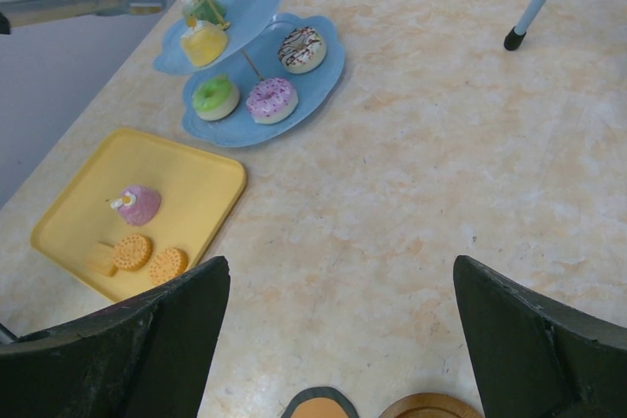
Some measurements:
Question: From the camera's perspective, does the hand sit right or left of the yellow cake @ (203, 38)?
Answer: right

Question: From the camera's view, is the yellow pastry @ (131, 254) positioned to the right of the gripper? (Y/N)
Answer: N

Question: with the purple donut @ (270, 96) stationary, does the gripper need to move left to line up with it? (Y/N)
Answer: Y

